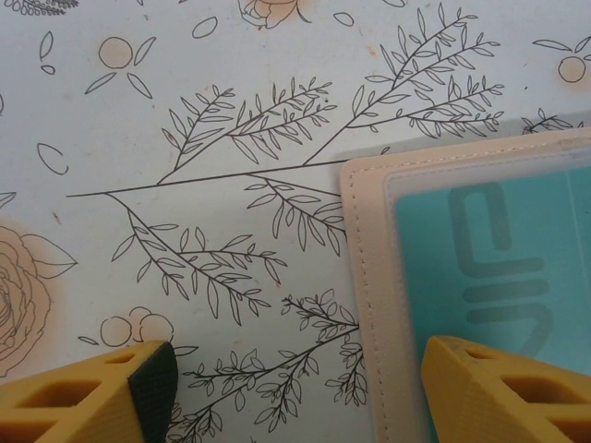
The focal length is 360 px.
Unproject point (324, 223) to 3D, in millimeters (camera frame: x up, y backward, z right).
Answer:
(-1, -101, 9)

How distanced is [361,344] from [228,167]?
0.061m

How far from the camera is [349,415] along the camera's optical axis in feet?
0.322

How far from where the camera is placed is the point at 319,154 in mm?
102

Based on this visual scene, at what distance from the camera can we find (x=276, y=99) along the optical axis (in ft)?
0.335

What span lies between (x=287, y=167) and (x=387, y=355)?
0.059 meters

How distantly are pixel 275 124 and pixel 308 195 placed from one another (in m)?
0.022

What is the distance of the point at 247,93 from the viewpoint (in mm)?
102

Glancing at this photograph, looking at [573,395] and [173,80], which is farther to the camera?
[173,80]

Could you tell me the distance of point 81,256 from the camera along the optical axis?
0.318 ft

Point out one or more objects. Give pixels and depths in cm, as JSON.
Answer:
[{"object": "tan card holder", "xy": [367, 277], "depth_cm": 10.0}]

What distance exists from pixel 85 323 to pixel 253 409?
0.166ft

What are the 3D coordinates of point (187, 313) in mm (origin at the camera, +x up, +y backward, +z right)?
(-25, -98, -28)

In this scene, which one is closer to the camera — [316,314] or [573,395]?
[573,395]

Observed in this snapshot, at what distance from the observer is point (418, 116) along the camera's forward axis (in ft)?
0.341

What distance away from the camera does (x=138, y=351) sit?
84mm

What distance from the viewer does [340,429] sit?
98 mm

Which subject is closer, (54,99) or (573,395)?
(573,395)
